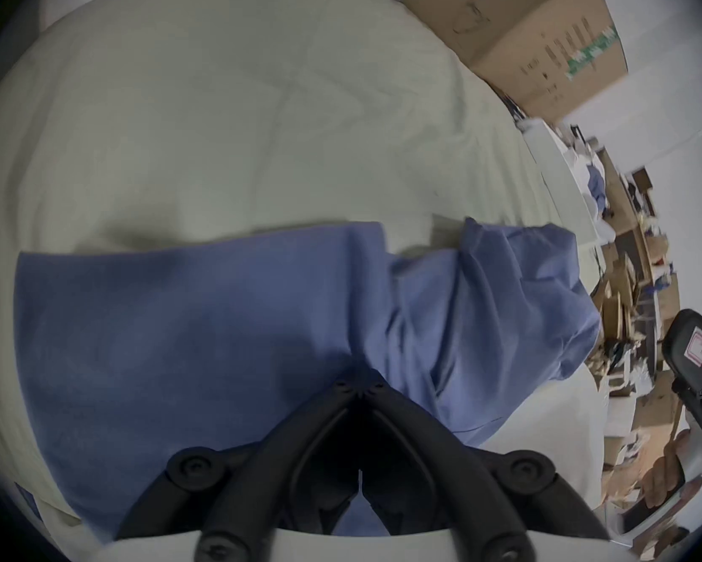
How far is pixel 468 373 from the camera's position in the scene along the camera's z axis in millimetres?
130

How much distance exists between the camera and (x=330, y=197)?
0.140 m

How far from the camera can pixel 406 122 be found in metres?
0.191

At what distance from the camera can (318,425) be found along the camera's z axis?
68 millimetres

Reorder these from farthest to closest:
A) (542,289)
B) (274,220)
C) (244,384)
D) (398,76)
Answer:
(398,76) → (542,289) → (274,220) → (244,384)

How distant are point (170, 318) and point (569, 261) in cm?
29.0

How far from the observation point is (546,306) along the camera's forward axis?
15.2 centimetres

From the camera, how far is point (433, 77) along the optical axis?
25.8cm

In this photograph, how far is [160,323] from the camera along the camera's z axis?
0.086 metres

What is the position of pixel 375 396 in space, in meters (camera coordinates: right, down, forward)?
(0.008, 0.041, 0.080)

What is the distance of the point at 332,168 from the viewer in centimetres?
14.5

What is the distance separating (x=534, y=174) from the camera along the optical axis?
32.1 cm

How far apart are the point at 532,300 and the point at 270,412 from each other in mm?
194

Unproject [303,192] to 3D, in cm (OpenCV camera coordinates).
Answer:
(-2.9, -5.1, 13.3)

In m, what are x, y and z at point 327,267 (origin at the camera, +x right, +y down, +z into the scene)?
(-0.011, -0.007, 0.114)

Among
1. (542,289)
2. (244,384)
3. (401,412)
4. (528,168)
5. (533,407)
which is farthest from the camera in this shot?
(528,168)

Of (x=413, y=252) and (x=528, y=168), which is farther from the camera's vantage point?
(x=528, y=168)

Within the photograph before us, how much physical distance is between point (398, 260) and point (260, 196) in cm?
8.8

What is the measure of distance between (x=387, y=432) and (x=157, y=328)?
10.4cm

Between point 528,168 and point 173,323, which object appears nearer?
point 173,323

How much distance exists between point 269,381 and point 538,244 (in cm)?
23.1

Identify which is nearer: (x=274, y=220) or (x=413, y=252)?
(x=274, y=220)

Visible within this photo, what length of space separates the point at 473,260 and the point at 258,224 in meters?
0.132
